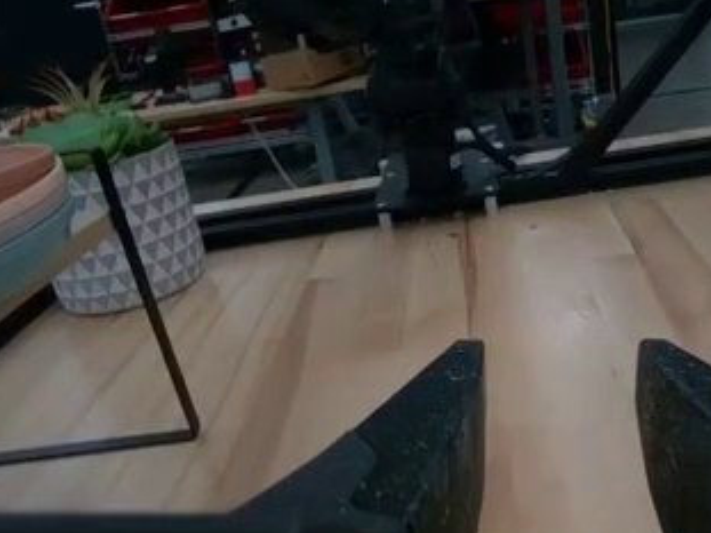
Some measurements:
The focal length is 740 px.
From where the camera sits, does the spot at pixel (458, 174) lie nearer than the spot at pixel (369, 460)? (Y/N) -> N
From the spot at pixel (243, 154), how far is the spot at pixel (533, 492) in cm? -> around 353.7cm
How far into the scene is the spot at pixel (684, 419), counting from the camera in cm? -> around 8.0cm
